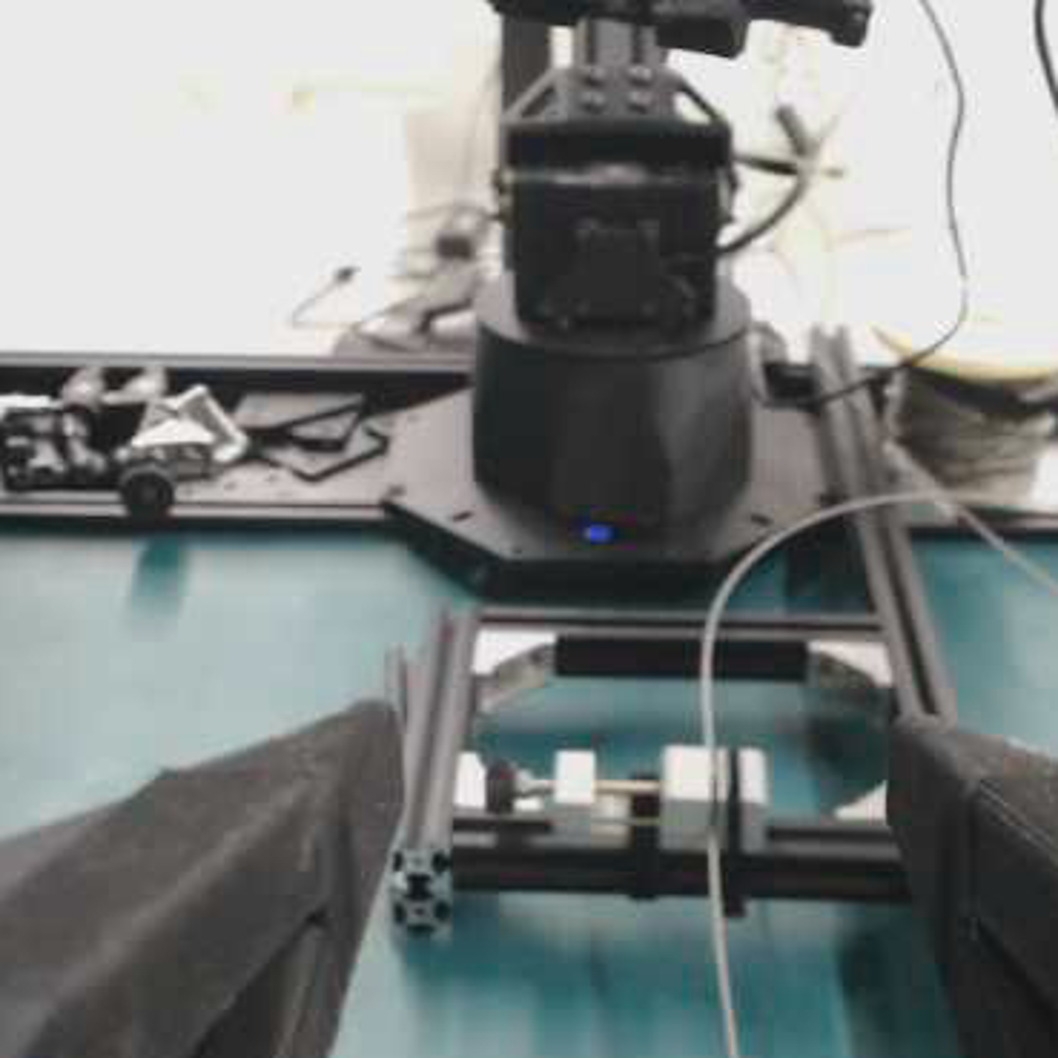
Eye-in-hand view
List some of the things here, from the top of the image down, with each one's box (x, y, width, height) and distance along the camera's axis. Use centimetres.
1. black metal bracket: [381, 393, 442, 198]; 78.7 cm
2. white clamp: [659, 745, 109, 107]; 54.4 cm
3. white clamp: [551, 751, 48, 86]; 54.4 cm

